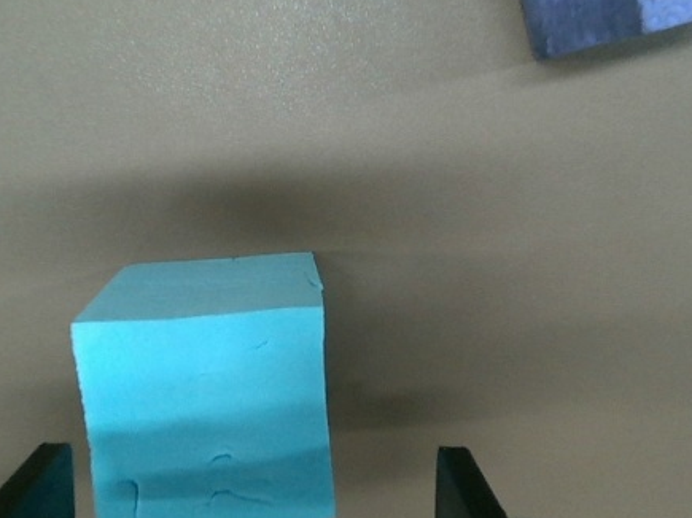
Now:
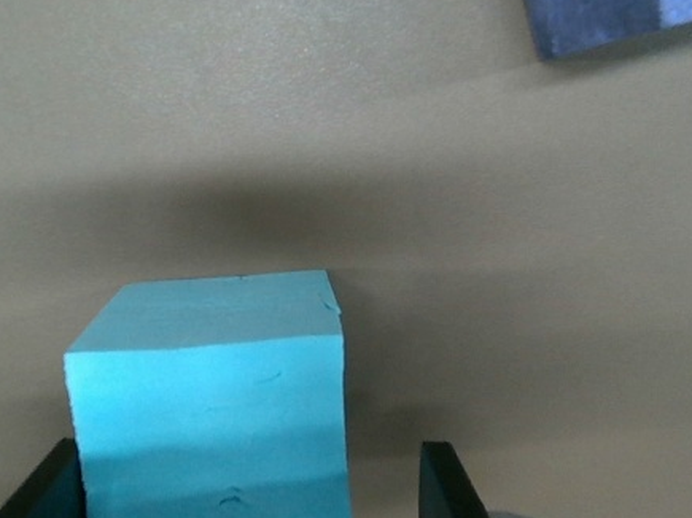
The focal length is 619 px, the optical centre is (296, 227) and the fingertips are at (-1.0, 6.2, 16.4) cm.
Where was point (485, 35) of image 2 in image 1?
[485, 36]
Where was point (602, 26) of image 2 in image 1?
[591, 29]
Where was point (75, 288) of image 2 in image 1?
[81, 269]
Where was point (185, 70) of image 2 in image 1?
[206, 65]
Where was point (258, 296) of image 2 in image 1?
[248, 274]
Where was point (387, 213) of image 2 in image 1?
[387, 201]
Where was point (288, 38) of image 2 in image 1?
[302, 37]
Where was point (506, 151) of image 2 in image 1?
[502, 144]
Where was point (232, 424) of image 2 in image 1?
[223, 387]
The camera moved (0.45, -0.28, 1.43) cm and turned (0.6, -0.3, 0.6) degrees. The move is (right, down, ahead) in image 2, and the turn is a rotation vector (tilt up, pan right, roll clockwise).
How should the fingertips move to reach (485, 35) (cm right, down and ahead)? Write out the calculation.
In image 1: (485, 36)
Lens distortion: small
Without the rotation = (485, 36) rotated by (-0.6, 0.3, -0.6) degrees = (486, 41)
Disparity in y = 41 − 35 = 6 px, too small to triangulate
Estimated depth ≈ 18.1 cm
Right of the camera = (x − centre x) × depth ÷ focal length = (485 − 296) × 18.1 ÷ 619 = 5.5 cm
Down from the camera = (y − centre y) × depth ÷ focal length = (35 − 227) × 18.1 ÷ 619 = -5.6 cm
From the fingertips = (right, down, depth) − fingertips = (5.5, -5.6, 18.1) − (-1.0, 6.2, 16.4) = (6.5, -11.8, 1.7) cm
Would the fingertips close on that exact spot? no
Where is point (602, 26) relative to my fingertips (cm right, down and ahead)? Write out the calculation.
In image 1: (591, 29)
Lens distortion: small
Without the rotation = (591, 29) rotated by (-0.6, 0.3, -0.6) degrees = (592, 33)
Disparity in x = 592 − 602 = -10 px
Pixels from centre = 592 − 296 = 296 px
Depth = (focal length × move right − pixels from centre × move ahead) ÷ disparity = (619 × 0.45 − 296 × 1.43) ÷ (-10) = (278.55 − 423.28) ÷ (-10) = -144.73 ÷ (-10) = 14.5 cm
Right of the camera = (x − centre x) × depth ÷ focal length = (602 − 296) × 14.5 ÷ 619 = 7.2 cm
Down from the camera = (y − centre y) × depth ÷ focal length = (26 − 227) × 14.5 ÷ 619 = -4.7 cm
From the fingertips = (right, down, depth) − fingertips = (7.2, -4.7, 14.5) − (-1.0, 6.2, 16.4) = (8.2, -10.9, -1.9) cm
Would the fingertips close on that exact spot? no
